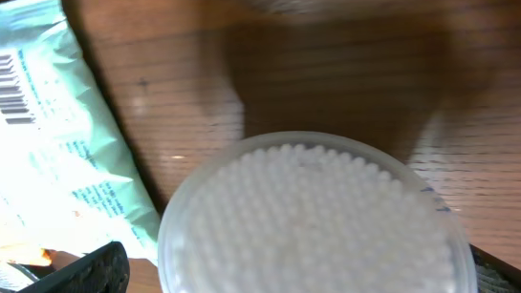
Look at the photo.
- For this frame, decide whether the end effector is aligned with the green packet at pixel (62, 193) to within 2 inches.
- No
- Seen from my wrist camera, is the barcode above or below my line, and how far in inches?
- 2 inches up
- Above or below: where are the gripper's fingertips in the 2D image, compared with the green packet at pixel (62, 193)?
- Below
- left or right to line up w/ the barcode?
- Left
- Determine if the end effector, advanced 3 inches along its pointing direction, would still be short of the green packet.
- No
